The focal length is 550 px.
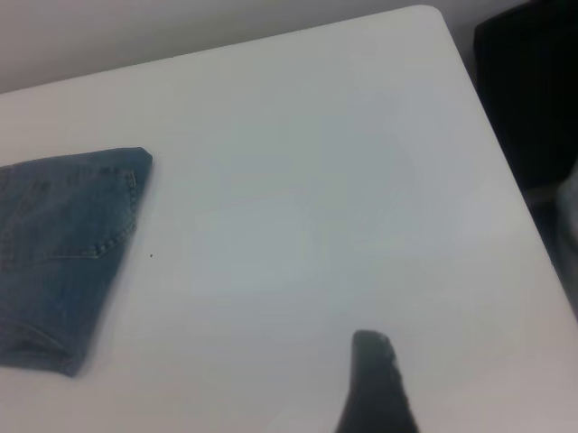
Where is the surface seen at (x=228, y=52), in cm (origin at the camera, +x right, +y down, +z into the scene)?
(-7.2, -21.7, 70.7)

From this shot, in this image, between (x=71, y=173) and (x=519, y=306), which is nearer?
(x=519, y=306)

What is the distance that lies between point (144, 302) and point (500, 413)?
0.309 m

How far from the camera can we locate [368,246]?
499 mm

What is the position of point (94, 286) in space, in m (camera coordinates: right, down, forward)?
(-0.178, 0.061, 0.518)

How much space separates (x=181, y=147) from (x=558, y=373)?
42.8cm

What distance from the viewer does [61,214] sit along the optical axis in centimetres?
58.5

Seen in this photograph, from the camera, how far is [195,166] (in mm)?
598

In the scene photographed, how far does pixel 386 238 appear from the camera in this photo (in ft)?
1.641

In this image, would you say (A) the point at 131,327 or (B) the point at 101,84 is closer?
(A) the point at 131,327

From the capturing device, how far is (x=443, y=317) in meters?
0.447

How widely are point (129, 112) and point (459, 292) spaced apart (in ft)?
1.448

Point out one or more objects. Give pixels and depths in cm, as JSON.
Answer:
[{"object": "pants", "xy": [63, 244], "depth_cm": 55.7}]

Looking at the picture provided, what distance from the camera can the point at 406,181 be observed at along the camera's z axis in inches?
20.98

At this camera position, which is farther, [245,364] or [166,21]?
[166,21]

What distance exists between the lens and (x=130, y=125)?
2.158ft

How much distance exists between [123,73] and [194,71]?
0.101m

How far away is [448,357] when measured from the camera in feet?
1.403
